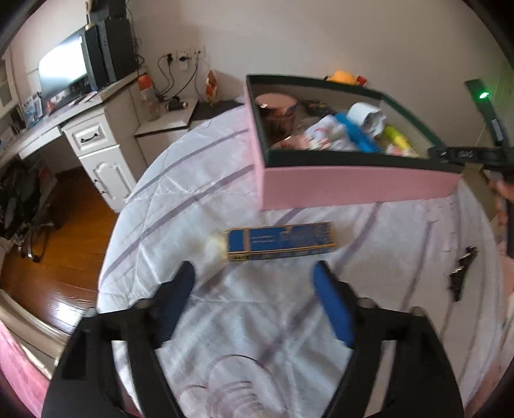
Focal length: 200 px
[request] Which one is farther, camera-wise: the pink storage box or the blue carton?
[reply] In this photo, of the pink storage box and the blue carton, the more distant one is the pink storage box.
[request] open gripper how much for the blue carton (cm)?
[reply] The real width of the blue carton is roughly 2.2 cm.
